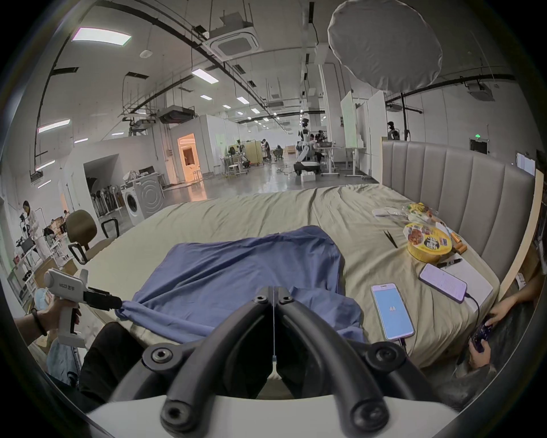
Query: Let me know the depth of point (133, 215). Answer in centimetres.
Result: I'd say 222.9 centimetres.
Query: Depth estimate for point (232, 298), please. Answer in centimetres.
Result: About 37.0 centimetres.
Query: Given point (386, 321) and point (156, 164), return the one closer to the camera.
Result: Point (386, 321) is closer to the camera.
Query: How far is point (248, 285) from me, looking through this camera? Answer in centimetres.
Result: 40.8 centimetres.
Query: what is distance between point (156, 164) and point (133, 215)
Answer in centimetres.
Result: Estimated: 553.2 centimetres.
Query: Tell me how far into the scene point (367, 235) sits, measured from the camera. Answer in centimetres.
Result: Roughly 53.7 centimetres from the viewpoint.
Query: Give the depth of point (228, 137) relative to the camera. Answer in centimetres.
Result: Looks like 690.7 centimetres.
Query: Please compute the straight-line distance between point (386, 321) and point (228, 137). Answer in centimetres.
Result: My estimate is 820.6 centimetres.
